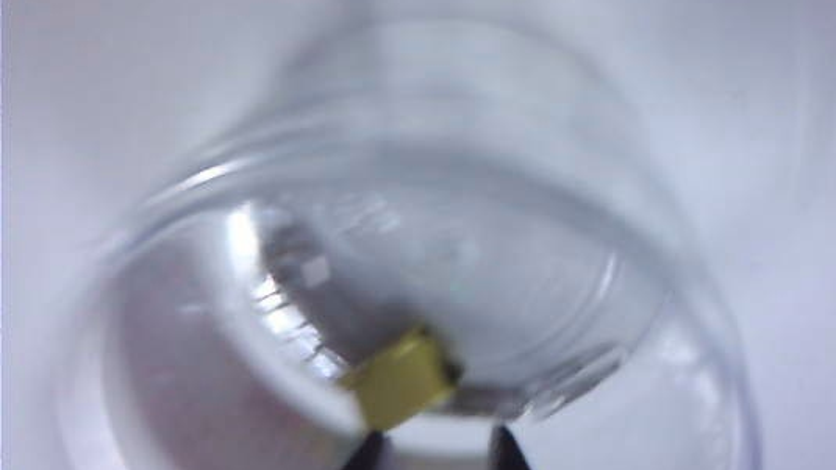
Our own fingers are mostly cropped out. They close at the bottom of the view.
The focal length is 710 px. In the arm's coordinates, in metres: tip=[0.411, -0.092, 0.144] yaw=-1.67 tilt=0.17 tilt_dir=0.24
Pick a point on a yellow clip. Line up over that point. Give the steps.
Yellow clip: pixel (408, 377)
Where the gripper would land: (488, 244)
Gap right in the image ≈ -0.017 m
Gap up in the image ≈ -0.032 m
Image right, in the arm's axes = (cos(yaw), sin(yaw)) = (cos(-1.67), sin(-1.67)) = (-0.099, -0.995)
Image up, in the arm's axes = (-sin(yaw), cos(yaw)) = (0.995, -0.099)
Move = gap right · image right + gap up · image up = -0.017 · (-0.099, -0.995) + (-0.032) · (0.995, -0.099) = (-0.030, 0.020) m
New position = tip + move = (0.411, -0.092) + (-0.030, 0.020) = (0.381, -0.072) m
Distance to move = √((-0.030)² + 0.020²) = 0.036 m
Lined up before the move (within 0.02 m)? 0.036 ≥ 0.02, so no
